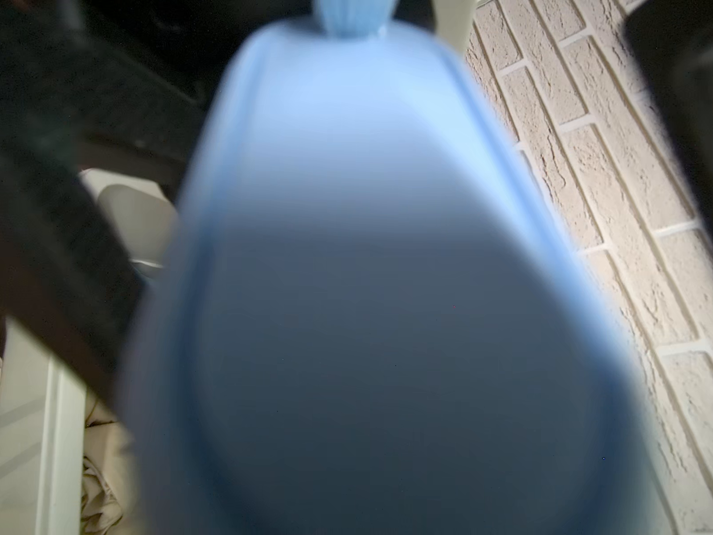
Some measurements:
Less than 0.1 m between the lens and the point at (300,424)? Yes
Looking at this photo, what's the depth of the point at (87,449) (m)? 0.185 m
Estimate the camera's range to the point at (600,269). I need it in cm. 43.3 cm
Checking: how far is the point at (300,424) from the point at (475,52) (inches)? 27.1 in
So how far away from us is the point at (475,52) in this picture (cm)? 57.0 cm
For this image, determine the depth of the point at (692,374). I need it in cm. 36.2 cm
